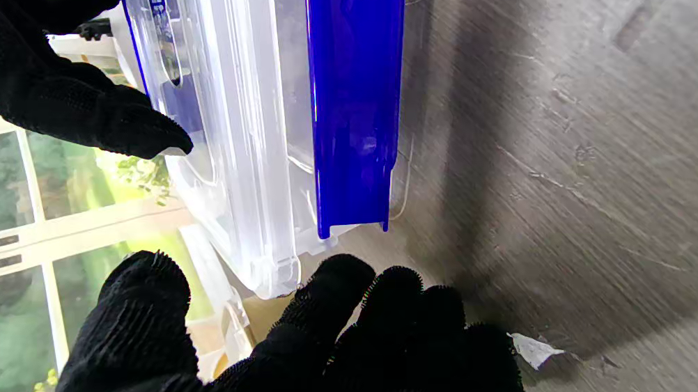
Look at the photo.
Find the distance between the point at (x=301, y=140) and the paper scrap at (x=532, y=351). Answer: 10.2 cm or so.
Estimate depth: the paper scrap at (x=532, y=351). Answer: Close to 13.1 cm.
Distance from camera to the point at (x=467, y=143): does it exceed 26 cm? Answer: no
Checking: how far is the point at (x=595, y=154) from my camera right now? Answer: 9.9 cm.
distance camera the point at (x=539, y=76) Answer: Close to 10.4 cm.
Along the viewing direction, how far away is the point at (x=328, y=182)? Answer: Looks like 11.8 cm.
